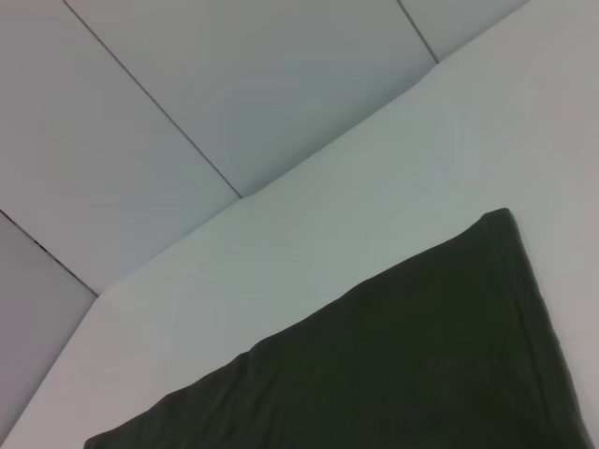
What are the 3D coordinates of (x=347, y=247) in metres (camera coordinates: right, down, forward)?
(0.045, 0.022, 0.592)

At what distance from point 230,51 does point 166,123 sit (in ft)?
0.54

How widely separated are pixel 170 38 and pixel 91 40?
12.0 cm

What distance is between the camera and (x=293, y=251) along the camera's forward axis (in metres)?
0.68

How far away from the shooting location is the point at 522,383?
32.0cm

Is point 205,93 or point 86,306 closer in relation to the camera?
point 205,93

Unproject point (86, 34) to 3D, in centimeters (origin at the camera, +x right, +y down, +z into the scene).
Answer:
(-32.2, -28.4, 84.5)

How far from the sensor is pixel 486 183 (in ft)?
1.66

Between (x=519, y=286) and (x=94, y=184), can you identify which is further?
(x=94, y=184)

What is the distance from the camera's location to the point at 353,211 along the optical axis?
650mm

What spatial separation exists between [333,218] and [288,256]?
70 mm

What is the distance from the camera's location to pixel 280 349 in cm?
52.5

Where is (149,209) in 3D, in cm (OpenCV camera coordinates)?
(-27.8, -3.0, 101.8)

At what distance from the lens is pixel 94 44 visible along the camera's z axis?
85.3cm

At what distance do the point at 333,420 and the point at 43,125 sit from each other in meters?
0.76

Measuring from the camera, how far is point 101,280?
3.684 ft

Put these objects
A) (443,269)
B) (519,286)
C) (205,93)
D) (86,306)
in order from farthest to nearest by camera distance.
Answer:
1. (86,306)
2. (205,93)
3. (443,269)
4. (519,286)

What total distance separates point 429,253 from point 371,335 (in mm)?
89

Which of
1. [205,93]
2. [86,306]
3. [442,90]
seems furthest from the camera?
[86,306]

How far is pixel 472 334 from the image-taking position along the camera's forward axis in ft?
1.23

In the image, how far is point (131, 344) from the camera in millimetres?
814

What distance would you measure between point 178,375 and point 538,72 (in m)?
0.51

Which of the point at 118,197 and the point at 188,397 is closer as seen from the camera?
the point at 188,397
